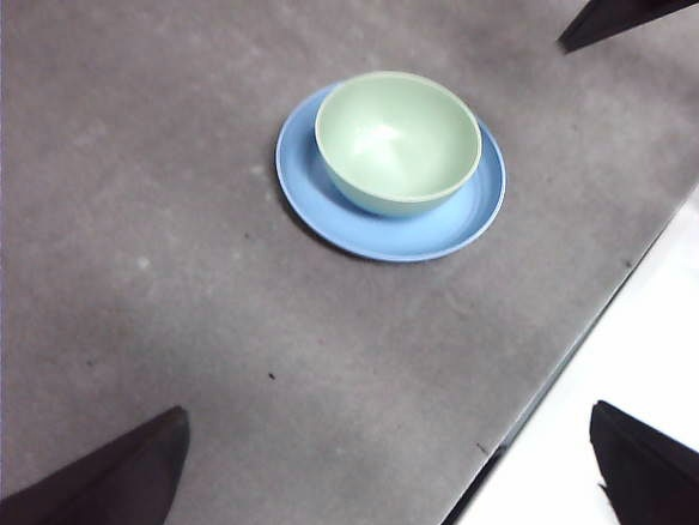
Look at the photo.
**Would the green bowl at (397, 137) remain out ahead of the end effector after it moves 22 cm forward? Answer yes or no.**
Yes.

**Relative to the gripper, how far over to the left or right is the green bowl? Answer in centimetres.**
right by 0.4

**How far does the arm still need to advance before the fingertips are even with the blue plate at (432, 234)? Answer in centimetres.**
34.5

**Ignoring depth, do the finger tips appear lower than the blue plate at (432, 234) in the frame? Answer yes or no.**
Yes.

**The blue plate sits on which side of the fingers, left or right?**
right

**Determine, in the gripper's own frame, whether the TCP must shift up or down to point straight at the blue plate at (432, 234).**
down

